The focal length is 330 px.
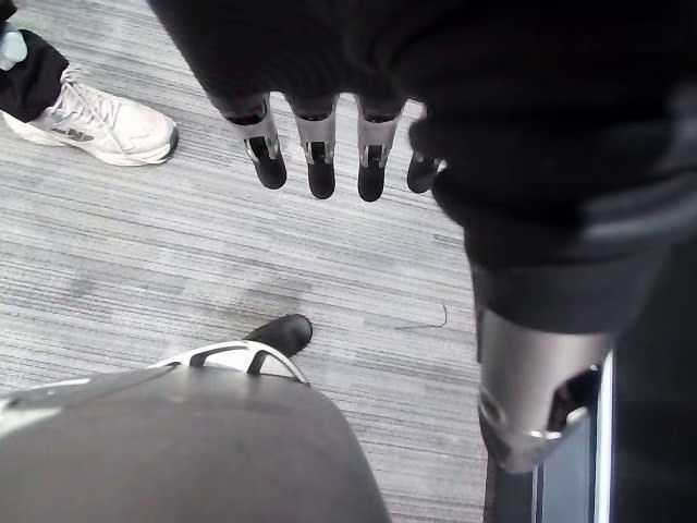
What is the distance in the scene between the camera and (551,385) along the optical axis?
74 mm

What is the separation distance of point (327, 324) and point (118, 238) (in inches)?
15.72

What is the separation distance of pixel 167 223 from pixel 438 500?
675mm

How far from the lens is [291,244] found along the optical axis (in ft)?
2.061

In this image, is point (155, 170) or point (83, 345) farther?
point (155, 170)

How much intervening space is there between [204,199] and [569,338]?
665 mm

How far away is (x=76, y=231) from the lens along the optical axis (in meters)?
0.576

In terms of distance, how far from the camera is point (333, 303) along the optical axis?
61.3 centimetres

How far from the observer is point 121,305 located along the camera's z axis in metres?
0.560

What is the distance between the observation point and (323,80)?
0.084 metres

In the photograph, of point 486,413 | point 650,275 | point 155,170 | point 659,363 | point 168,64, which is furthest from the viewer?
point 168,64

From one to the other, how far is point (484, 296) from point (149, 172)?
713mm

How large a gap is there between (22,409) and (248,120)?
16.2 centimetres

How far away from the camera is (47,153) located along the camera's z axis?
1.954 feet

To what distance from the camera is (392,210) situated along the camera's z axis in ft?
2.216

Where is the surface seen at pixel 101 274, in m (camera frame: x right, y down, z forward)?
(-0.439, 0.005, 0.566)

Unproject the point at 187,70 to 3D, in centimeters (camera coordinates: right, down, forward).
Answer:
(-34.9, -41.2, 67.8)

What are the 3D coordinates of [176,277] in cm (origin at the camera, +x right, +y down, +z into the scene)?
(-32.0, 1.1, 58.4)

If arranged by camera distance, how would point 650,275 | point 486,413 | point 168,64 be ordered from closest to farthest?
point 650,275, point 486,413, point 168,64

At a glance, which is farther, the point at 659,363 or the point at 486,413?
the point at 659,363

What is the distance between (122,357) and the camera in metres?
0.541

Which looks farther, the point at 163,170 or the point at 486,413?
the point at 163,170

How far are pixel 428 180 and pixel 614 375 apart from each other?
537 mm
